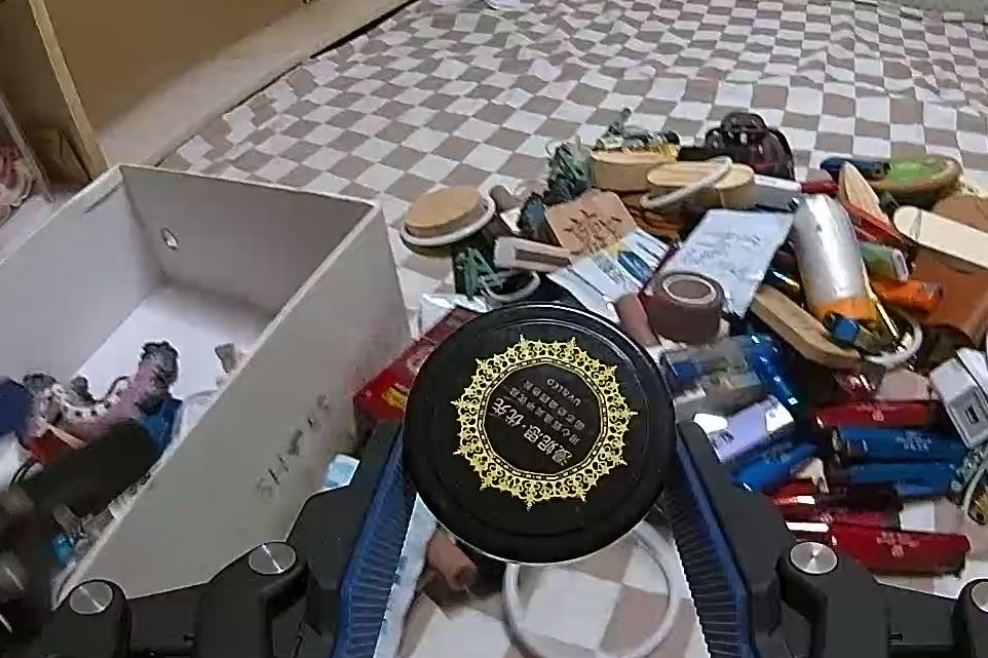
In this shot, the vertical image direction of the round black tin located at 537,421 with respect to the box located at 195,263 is down.
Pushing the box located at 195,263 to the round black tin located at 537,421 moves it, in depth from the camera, closer
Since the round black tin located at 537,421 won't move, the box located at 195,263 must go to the right in the image to meet it.
